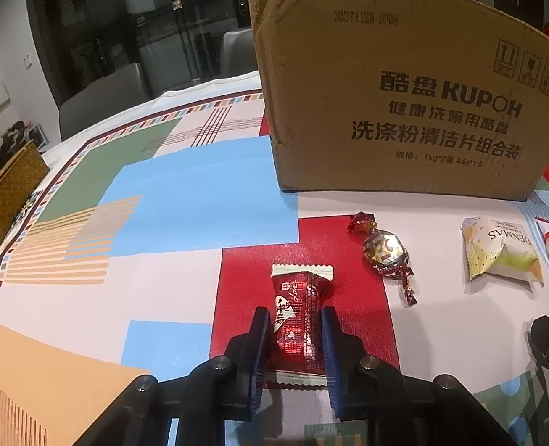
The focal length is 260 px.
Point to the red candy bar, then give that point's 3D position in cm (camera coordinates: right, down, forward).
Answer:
[298, 320], at (1.0, 4.2, 10.6)

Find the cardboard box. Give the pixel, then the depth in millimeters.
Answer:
(402, 101), 125 millimeters

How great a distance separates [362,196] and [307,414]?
147mm

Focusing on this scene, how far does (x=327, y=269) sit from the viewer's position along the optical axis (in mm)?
130

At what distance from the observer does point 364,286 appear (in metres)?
0.134

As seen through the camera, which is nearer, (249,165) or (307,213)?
(307,213)

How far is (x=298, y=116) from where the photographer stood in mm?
146

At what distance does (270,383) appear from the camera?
4.18 inches

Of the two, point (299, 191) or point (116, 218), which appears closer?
point (299, 191)

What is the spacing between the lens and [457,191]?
16.6cm

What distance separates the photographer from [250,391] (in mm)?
63

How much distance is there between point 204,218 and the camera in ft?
0.631

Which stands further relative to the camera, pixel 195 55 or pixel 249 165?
pixel 195 55

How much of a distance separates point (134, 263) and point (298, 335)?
0.138 m

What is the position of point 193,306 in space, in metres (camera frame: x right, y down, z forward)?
(-0.049, 0.048, 0.142)

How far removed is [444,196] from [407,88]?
97 millimetres

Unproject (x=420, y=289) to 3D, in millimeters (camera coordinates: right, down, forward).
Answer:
(82, 36, 126)

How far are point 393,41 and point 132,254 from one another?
0.222m

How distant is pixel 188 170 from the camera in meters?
0.248
